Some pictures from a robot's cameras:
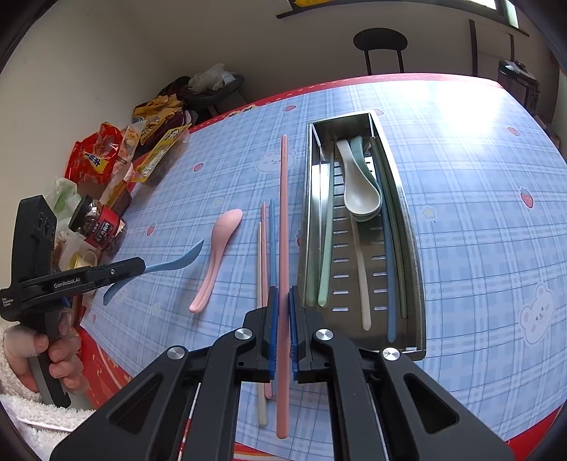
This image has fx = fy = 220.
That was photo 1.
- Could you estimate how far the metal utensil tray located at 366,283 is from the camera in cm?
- 18.3 cm
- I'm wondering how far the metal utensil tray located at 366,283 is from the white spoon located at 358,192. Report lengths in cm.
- 9.5 cm
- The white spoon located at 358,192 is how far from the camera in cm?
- 21.5 cm
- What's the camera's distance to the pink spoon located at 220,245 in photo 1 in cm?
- 26.5 cm
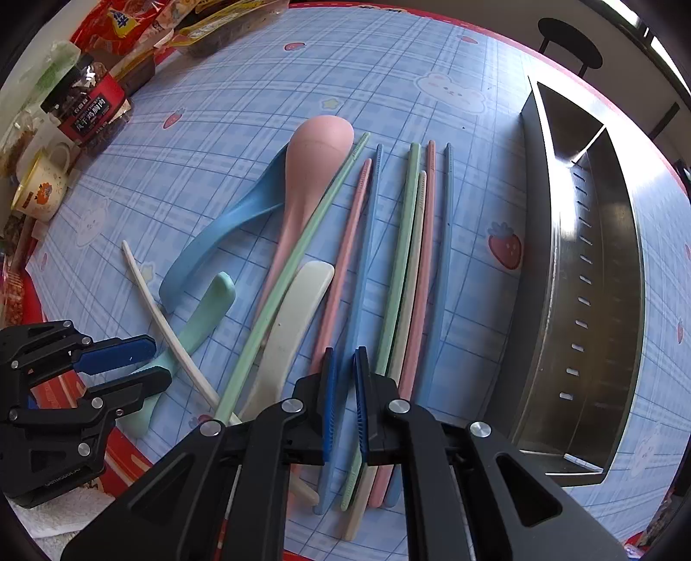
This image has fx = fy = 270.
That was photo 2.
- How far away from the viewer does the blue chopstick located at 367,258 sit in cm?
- 14.3 cm
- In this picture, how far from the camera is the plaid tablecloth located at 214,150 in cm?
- 17.4 cm
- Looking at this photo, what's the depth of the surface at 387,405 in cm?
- 8.1 cm
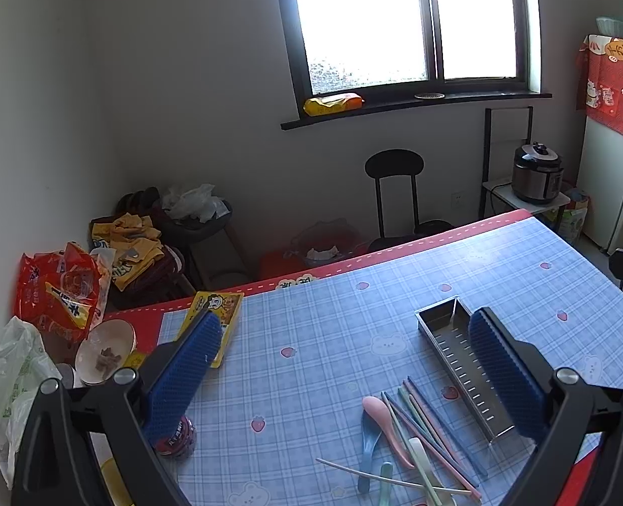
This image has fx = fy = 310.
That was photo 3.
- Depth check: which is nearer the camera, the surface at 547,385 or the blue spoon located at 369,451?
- The surface at 547,385
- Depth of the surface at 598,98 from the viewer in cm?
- 103.6 cm
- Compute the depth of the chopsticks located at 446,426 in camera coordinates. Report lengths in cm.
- 39.1 cm
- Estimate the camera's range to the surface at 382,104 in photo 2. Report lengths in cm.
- 17.1 cm
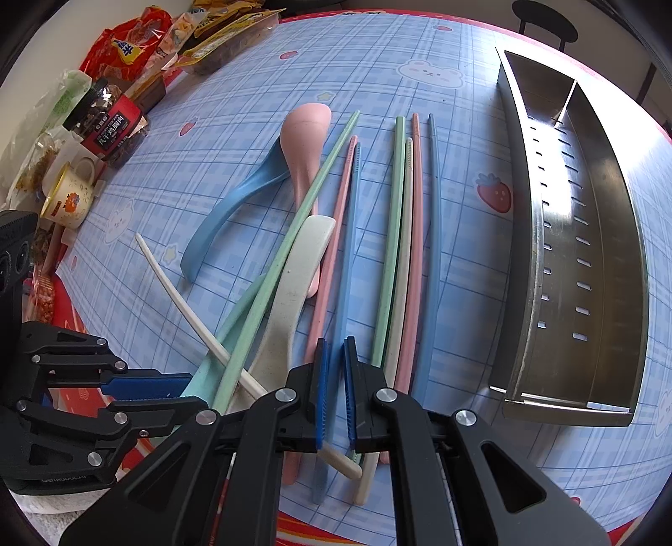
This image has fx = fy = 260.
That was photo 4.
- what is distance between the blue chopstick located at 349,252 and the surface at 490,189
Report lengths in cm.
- 10.0 cm
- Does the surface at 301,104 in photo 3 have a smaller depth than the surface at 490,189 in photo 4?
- No
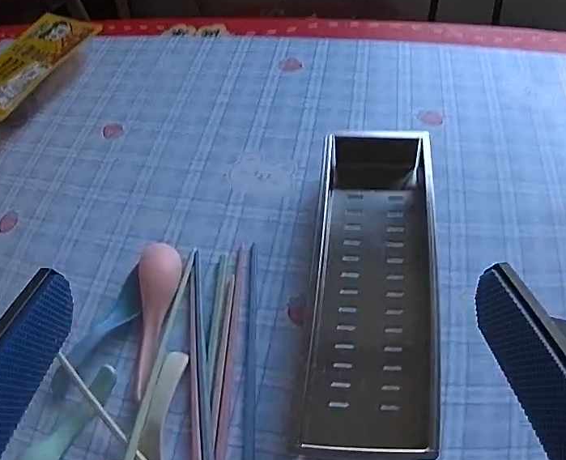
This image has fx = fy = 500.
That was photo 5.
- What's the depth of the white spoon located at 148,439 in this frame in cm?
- 33.5 cm
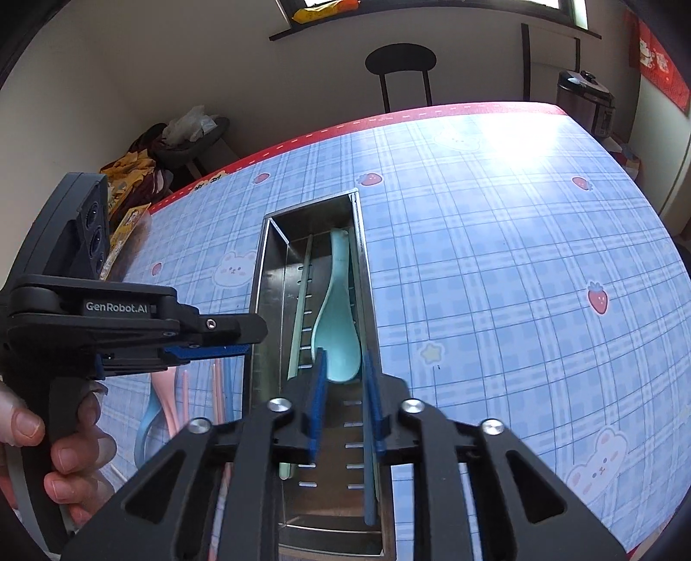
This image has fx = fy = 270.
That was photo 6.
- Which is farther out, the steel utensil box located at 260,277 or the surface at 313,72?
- The surface at 313,72
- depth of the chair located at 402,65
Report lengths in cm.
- 65.4 cm
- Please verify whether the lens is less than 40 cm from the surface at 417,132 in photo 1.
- Yes
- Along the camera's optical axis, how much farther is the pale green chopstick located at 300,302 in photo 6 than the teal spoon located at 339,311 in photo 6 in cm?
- 3.3 cm
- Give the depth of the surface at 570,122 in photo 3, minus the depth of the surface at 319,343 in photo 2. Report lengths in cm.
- 123.4 cm
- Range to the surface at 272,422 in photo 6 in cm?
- 7.0 cm
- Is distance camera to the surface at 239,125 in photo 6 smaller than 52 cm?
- No
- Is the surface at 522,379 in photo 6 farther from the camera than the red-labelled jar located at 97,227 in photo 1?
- No
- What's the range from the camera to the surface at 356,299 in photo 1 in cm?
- 18.2 cm
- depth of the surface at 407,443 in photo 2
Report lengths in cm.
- 6.5 cm
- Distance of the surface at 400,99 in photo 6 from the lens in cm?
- 87.4 cm
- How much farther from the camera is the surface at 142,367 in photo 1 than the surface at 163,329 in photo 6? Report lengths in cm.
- 14.1 cm
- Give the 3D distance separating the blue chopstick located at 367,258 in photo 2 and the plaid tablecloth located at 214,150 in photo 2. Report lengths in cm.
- 15.1 cm
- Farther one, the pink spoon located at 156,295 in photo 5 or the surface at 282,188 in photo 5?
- The surface at 282,188 in photo 5
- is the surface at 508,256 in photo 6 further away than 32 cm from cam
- No
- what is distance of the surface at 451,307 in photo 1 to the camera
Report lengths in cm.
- 14.1 cm
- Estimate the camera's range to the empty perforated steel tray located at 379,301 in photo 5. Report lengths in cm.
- 40.0 cm
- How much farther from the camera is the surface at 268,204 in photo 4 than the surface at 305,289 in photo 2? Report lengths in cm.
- 4.1 cm
